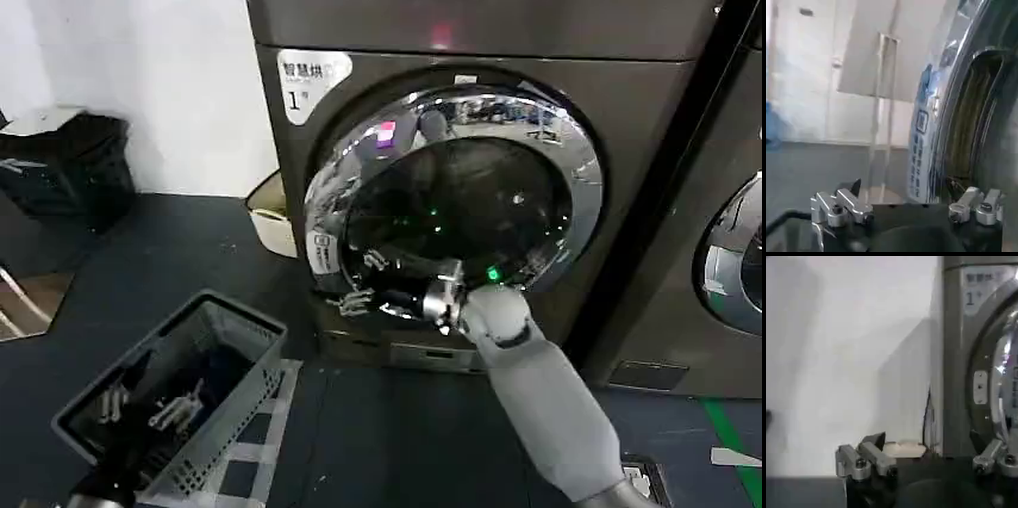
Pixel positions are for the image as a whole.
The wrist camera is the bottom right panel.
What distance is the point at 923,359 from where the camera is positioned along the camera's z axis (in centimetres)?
129.4

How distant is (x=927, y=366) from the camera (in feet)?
4.228

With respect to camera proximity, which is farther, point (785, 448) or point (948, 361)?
point (785, 448)

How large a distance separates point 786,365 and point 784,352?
83 mm

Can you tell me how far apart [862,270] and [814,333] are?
1.554 ft

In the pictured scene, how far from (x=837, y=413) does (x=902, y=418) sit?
0.374 meters

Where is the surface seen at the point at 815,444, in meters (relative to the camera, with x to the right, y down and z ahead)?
(-0.426, 0.355, 1.334)

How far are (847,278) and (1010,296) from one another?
3.645 ft

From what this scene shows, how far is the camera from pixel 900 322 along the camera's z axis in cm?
133.0

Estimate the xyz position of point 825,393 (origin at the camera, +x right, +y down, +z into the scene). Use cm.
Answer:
(-37.5, 6.5, 135.8)

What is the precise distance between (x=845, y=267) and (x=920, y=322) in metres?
0.567

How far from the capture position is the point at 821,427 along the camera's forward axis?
1.341 m

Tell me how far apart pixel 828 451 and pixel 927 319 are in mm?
940

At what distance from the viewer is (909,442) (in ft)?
4.126

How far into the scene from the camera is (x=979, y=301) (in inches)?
21.47

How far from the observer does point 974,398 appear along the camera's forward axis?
0.554m

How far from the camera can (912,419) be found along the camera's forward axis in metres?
1.276

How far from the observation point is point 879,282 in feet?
4.496

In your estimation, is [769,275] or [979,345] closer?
[979,345]

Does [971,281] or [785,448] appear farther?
[785,448]

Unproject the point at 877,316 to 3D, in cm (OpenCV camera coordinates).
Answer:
(-8.2, -38.4, 135.3)
